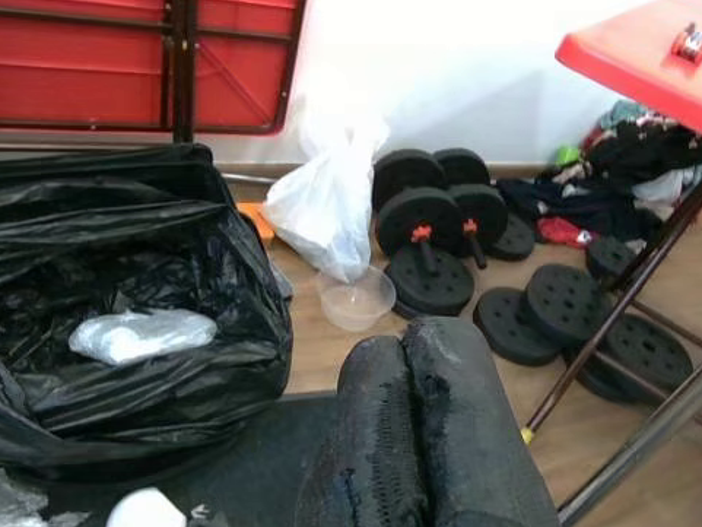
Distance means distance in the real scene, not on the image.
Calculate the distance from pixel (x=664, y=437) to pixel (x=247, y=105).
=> 104.9 centimeters or so.
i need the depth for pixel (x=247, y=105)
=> Pixel (x=247, y=105) sits about 125.1 centimeters away.
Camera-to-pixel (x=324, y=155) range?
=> 126.5 centimeters or so.
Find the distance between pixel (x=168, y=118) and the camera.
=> Roughly 119.5 centimeters from the viewpoint.
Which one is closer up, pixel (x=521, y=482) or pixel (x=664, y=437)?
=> Closer: pixel (x=521, y=482)
